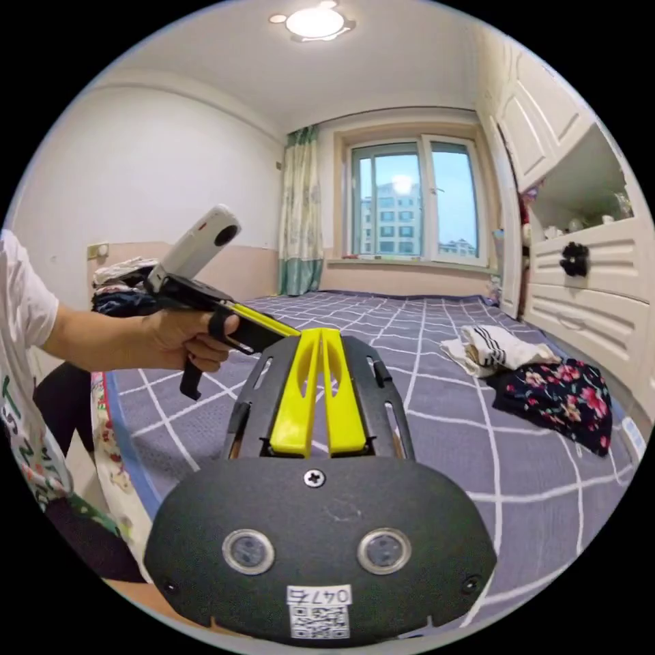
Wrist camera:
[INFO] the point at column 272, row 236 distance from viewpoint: 2.04 meters
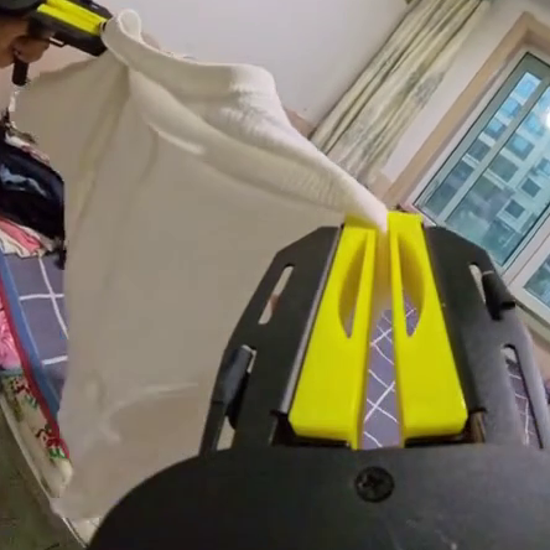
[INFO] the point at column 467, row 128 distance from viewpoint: 2.00 meters
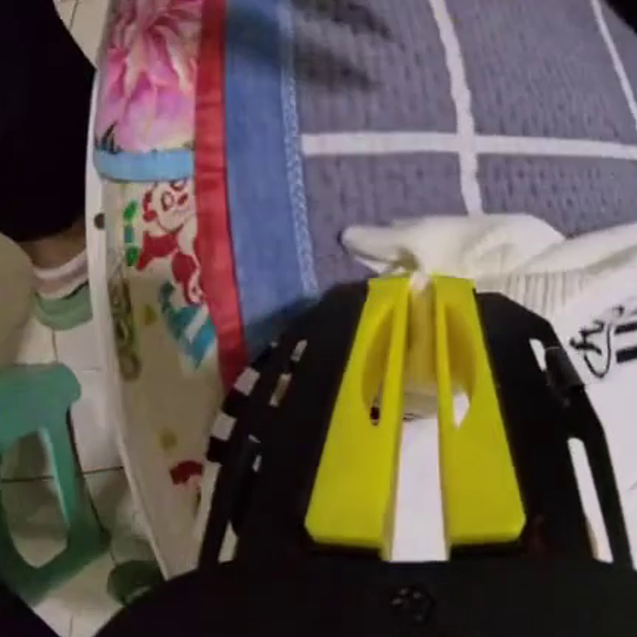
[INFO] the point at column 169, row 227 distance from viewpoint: 0.19 meters
